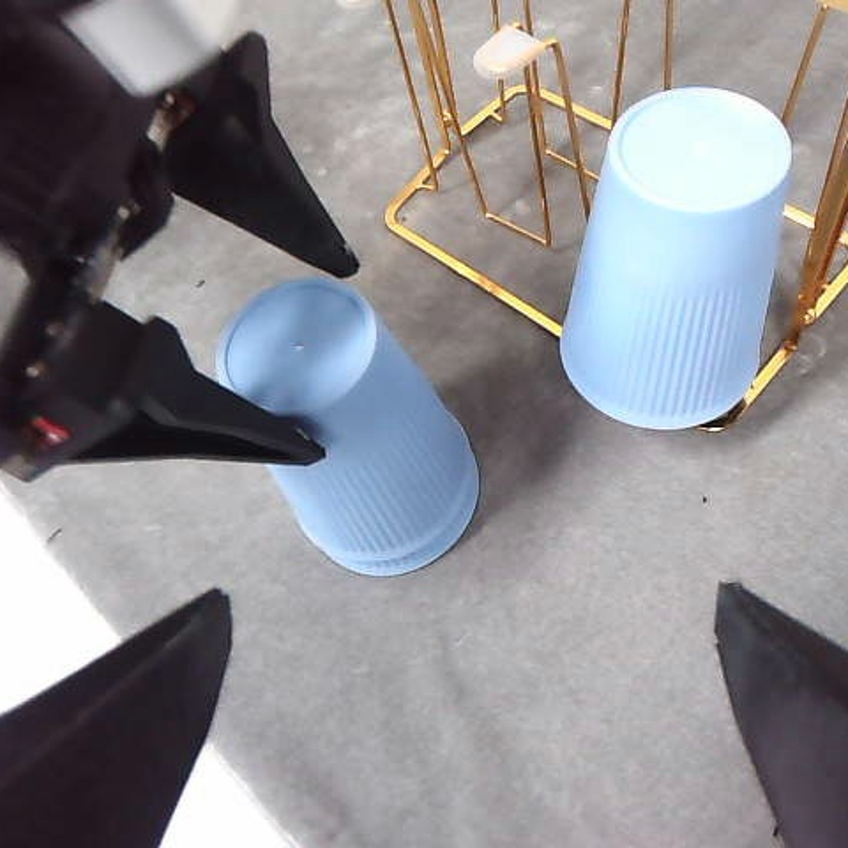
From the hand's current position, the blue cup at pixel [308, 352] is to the left.
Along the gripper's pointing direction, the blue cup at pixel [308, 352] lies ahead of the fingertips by 15.0 cm.
